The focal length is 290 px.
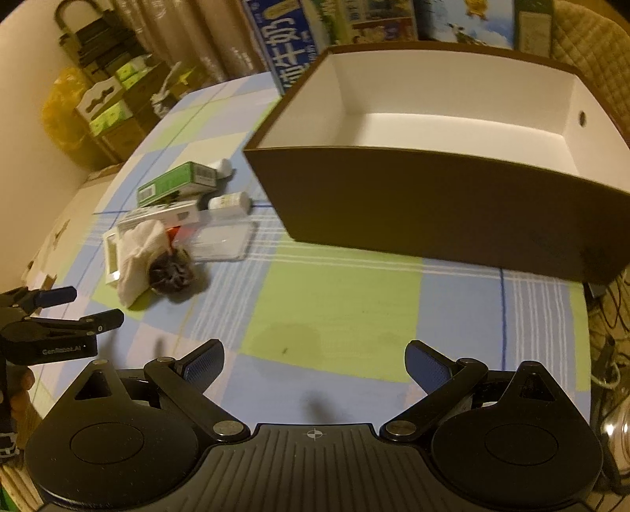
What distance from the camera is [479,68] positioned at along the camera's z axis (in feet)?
0.860

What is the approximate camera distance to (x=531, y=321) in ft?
0.647

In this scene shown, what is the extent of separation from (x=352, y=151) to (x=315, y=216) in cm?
8.7

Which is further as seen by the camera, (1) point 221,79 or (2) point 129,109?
(1) point 221,79

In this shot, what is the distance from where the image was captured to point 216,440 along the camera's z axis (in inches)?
2.10

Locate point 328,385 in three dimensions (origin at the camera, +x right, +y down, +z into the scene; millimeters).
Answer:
(12, 89, 221)

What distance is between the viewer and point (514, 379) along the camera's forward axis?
2.66 inches

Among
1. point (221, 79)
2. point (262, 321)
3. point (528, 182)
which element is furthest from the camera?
point (221, 79)

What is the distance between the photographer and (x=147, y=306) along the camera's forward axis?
319 millimetres

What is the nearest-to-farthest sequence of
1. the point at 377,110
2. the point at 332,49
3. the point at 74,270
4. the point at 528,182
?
1. the point at 528,182
2. the point at 332,49
3. the point at 377,110
4. the point at 74,270

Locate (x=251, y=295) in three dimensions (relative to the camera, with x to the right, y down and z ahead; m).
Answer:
(-0.062, 0.022, 0.288)

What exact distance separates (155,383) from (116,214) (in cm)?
53.7

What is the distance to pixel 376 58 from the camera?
1.007 ft

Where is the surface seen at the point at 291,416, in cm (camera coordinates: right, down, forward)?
(-1.7, 11.4, 21.4)

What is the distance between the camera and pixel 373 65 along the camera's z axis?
31.7cm

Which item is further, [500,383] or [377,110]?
[377,110]

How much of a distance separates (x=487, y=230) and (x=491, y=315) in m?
0.072

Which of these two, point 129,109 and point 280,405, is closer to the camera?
point 280,405

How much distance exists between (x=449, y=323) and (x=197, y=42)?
1939mm

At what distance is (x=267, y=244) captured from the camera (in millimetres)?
318

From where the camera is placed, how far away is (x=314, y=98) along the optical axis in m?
0.302

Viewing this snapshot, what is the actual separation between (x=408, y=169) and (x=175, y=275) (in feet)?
0.820

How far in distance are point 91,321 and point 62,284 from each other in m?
0.360
